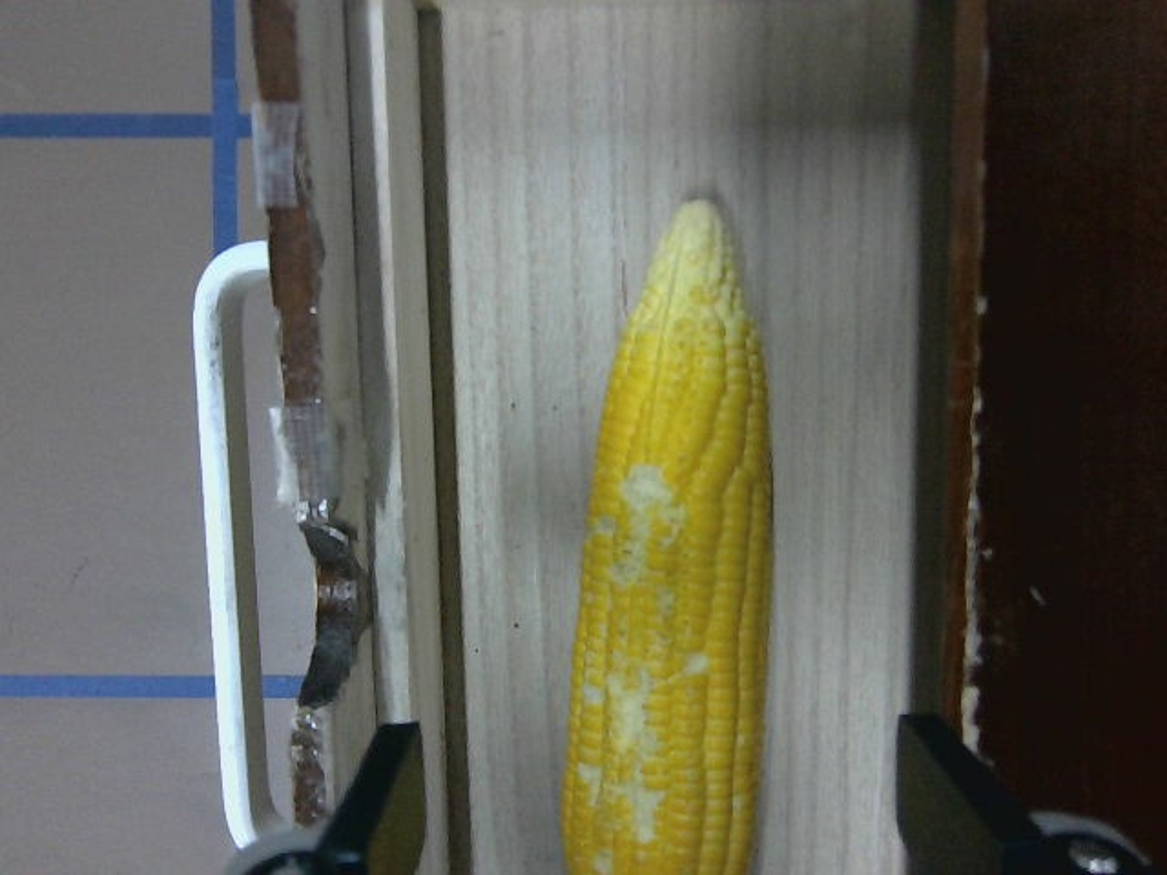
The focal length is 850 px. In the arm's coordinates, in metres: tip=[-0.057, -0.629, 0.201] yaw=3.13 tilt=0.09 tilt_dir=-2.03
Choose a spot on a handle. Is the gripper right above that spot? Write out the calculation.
Handle: pixel (237, 272)
Where the gripper would land: (635, 672)
Offset right in the picture ≈ -0.096 m
Offset up in the picture ≈ 0.100 m
Picture right, in the arm's axes = (cos(yaw), sin(yaw)) = (cos(3.13), sin(3.13)) = (-1.000, 0.012)
Picture up, in the arm's axes = (-sin(yaw), cos(yaw)) = (-0.012, -1.000)
Move = offset right × picture right + offset up × picture up = -0.096 × (-1.000, 0.012) + 0.100 × (-0.012, -1.000) = (0.095, -0.101) m
New position = tip + move = (-0.057, -0.629) + (0.095, -0.101) = (0.038, -0.730) m
Distance to move = √(0.095² + (-0.101)²) = 0.139 m
Lined up (within 0.02 m)? 0.139 ≥ 0.02, so no
